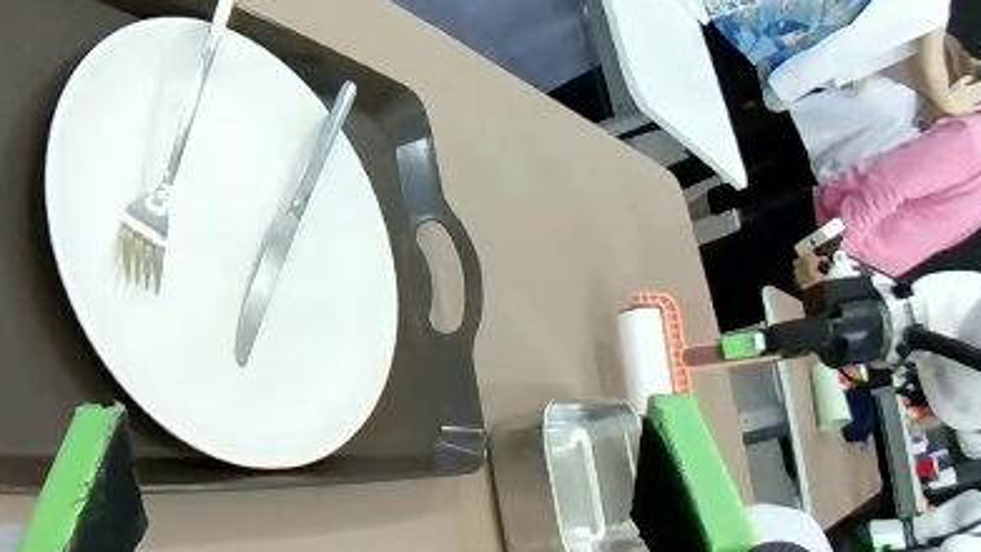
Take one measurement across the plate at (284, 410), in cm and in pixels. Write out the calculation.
Actual size ≈ 25.3 cm
Edge pixels: (116, 34), (327, 456)
Apparent size = √((327 - 116)² + (456 - 34)²) = 472 px
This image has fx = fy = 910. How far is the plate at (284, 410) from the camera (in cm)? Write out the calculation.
Distance from the camera = focal length × actual size / apparent size = 910 × 25.3 / 472 = 48.8 cm
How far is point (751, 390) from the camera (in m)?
2.052
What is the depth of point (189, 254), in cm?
47.1
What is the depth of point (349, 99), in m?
0.593
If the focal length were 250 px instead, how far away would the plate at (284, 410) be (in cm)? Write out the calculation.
Distance from the camera = focal length × actual size / apparent size = 250 × 25.3 / 472 = 13.4 cm
